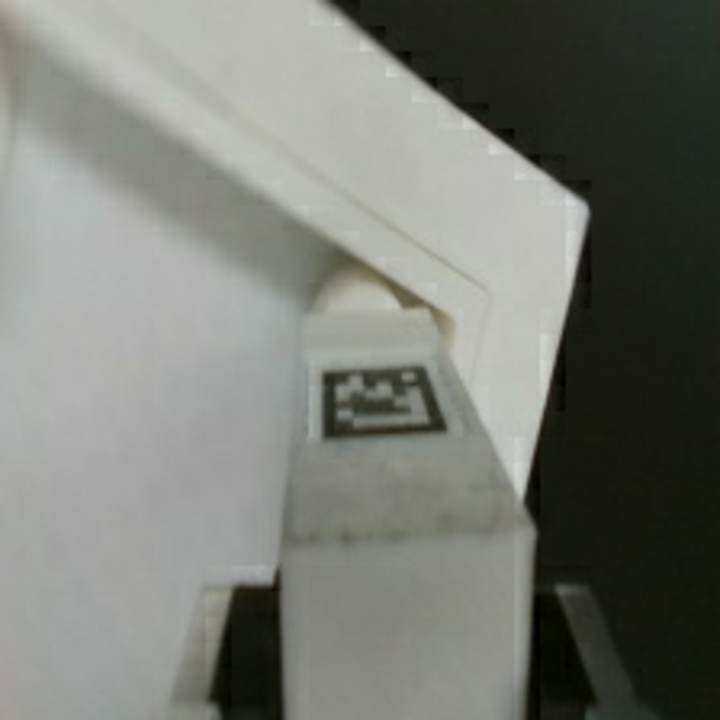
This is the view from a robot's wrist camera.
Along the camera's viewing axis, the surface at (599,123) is 161 mm out.
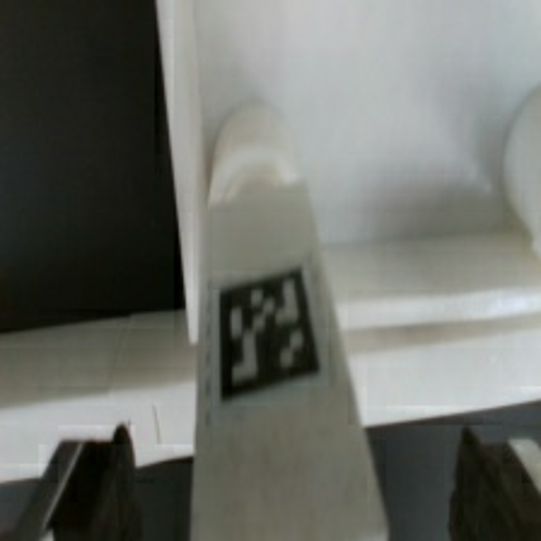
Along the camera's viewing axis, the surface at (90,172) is 148 mm out.
